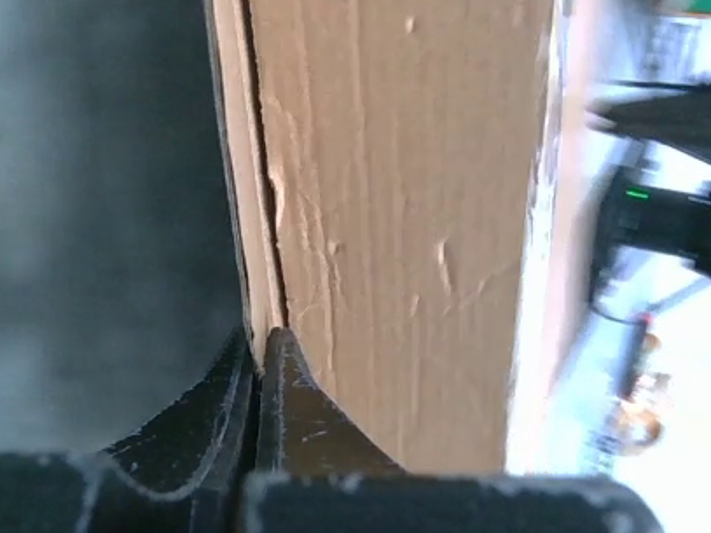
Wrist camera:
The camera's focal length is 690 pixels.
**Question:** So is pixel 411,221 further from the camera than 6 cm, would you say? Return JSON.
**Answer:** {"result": true}

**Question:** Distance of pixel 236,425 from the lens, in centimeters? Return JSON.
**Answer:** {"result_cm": 9.0}

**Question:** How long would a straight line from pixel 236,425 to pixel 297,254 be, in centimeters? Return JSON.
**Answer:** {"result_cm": 5.7}

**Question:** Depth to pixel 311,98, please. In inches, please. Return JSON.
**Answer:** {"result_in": 5.0}

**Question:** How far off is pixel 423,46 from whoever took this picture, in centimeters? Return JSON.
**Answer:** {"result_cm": 12.2}

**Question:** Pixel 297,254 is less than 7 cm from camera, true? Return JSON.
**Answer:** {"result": false}

